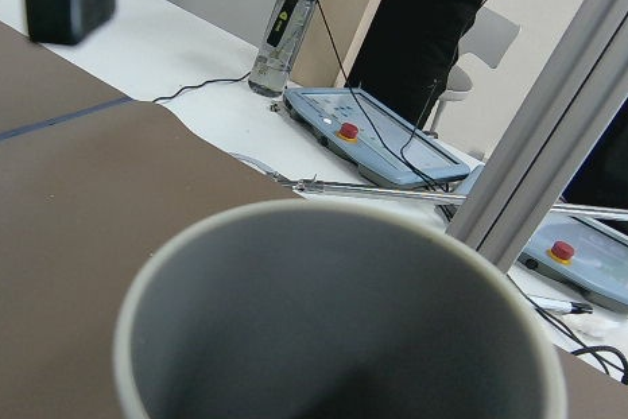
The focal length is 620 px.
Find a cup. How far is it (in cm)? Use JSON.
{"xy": [317, 350], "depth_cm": 16.3}
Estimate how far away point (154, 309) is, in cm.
13.0
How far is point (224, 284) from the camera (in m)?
0.148
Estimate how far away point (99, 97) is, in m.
0.688
